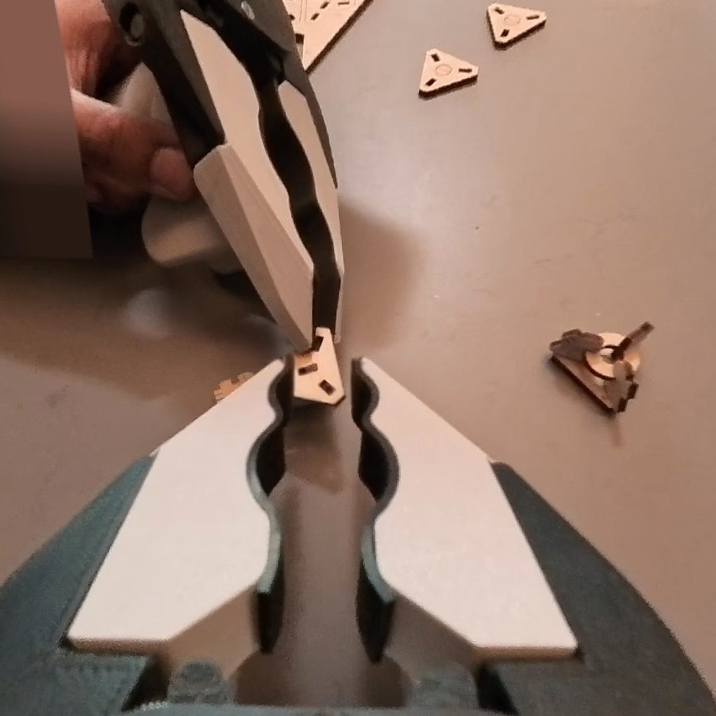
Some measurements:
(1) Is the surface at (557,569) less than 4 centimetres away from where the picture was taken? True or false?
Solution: false
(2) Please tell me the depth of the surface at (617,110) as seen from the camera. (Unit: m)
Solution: 0.243 metres from the camera.
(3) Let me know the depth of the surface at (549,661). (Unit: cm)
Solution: Maybe 6.1 centimetres.
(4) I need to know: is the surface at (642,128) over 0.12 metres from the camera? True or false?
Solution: true
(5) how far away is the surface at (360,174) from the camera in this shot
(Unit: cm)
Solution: It's 23.7 centimetres away.
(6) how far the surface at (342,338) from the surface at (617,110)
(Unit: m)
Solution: Roughly 0.165 metres in a straight line.
